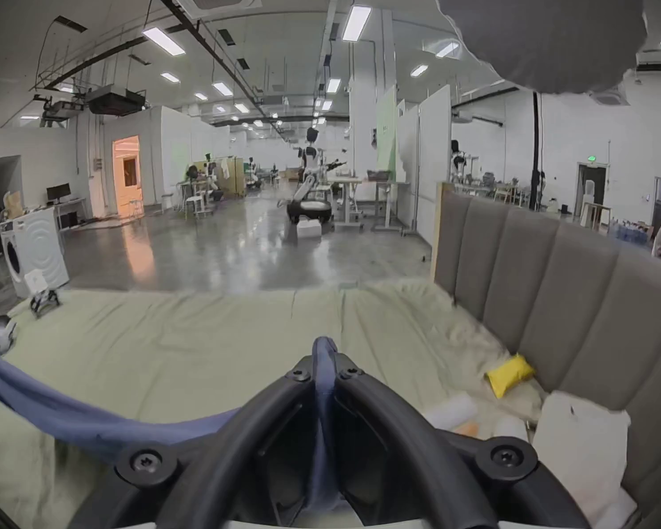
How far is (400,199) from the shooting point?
12.700 feet

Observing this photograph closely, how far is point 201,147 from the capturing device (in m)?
6.15

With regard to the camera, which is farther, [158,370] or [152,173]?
[152,173]

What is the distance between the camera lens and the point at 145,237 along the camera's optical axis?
3582 millimetres

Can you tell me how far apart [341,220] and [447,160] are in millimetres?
2145

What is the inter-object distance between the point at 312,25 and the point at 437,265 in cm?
697.2

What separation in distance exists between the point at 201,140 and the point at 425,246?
266.03 inches

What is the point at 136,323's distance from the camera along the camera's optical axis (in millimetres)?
645

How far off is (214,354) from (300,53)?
319.27 inches

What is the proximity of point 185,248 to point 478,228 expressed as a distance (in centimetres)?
337.0

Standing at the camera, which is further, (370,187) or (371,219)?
(370,187)

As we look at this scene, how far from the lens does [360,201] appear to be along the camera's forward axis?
17.089ft

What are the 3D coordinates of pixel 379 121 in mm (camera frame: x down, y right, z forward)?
(-2421, 851, 3807)

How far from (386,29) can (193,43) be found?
15.780 ft

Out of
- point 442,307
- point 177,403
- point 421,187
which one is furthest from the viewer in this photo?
point 421,187

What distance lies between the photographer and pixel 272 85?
621.6 cm

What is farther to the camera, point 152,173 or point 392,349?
point 152,173

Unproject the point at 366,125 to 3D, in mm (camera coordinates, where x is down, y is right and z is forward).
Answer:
(-3172, 841, 5151)

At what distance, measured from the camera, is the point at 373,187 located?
4.82 meters

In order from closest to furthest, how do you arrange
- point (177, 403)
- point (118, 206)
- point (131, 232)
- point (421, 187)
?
1. point (177, 403)
2. point (421, 187)
3. point (131, 232)
4. point (118, 206)

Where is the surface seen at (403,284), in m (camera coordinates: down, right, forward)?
(0.076, 0.270, 0.910)

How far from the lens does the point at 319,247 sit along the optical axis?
297.9 cm

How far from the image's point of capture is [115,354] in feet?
1.63
